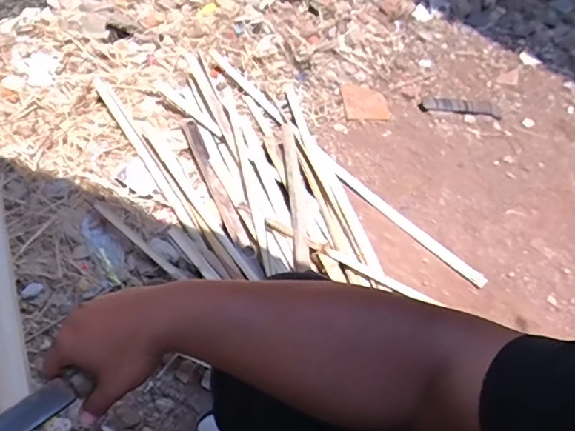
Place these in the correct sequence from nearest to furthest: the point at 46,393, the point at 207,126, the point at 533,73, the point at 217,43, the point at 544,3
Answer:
1. the point at 46,393
2. the point at 207,126
3. the point at 217,43
4. the point at 533,73
5. the point at 544,3

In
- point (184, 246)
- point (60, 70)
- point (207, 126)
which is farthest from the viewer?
point (60, 70)

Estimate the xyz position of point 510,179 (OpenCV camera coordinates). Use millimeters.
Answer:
(563, -91, 1231)

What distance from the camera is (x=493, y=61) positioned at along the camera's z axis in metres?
1.635

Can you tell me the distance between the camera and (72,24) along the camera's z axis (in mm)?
1383

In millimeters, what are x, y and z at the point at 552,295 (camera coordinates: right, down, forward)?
(550, 166, 1016)

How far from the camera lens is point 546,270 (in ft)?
3.444

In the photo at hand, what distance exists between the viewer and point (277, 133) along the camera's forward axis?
3.983 ft

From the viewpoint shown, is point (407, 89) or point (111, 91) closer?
point (111, 91)

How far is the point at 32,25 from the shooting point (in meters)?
1.376

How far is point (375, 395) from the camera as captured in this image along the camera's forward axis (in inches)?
13.87

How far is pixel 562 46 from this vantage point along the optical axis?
5.685ft

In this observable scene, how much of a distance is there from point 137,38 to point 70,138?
460mm

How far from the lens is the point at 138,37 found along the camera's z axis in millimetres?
1424

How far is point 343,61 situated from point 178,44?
0.510m

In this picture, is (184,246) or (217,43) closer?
(184,246)

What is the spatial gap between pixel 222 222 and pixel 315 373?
2.202 ft

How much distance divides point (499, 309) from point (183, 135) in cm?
78.5

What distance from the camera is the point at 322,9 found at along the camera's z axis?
1655mm

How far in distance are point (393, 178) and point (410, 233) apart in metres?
0.179

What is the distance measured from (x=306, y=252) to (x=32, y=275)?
527mm

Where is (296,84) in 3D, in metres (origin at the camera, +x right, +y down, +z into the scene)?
(0.026, -0.377, 1.386)

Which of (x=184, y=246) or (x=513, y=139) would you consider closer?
(x=184, y=246)
